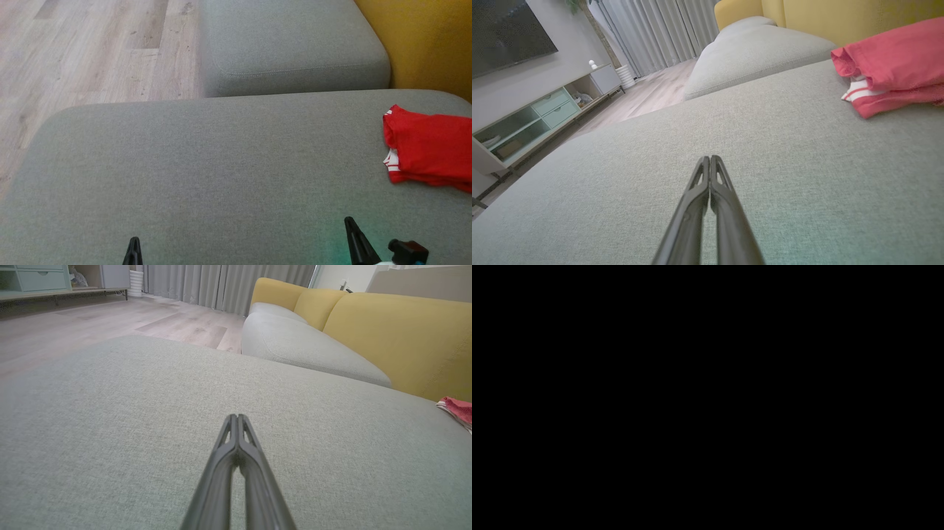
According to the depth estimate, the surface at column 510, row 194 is 0.369 metres from the camera.
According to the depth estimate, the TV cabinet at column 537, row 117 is 1.738 metres from the camera.
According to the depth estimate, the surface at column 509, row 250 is 0.231 metres from the camera.
